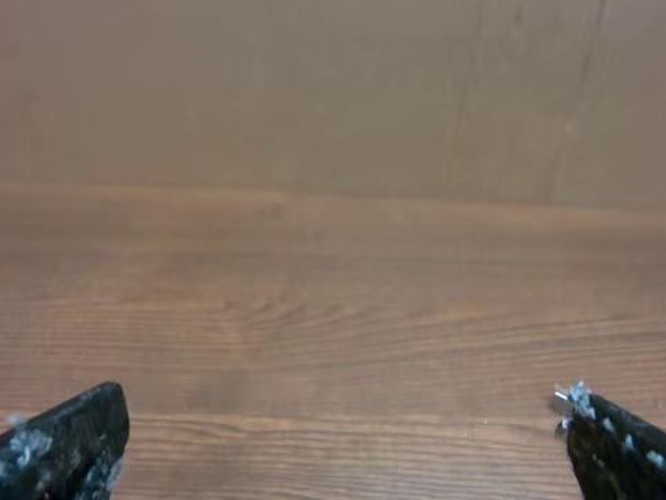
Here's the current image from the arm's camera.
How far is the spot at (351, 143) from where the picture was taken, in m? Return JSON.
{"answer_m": 0.595}

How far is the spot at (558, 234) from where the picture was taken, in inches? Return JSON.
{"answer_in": 21.5}

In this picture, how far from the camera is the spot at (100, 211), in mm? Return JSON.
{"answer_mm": 550}

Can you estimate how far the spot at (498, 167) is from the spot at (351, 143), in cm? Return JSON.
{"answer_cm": 20.5}

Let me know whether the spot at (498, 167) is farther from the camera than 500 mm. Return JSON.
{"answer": true}

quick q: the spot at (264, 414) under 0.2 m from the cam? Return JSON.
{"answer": false}

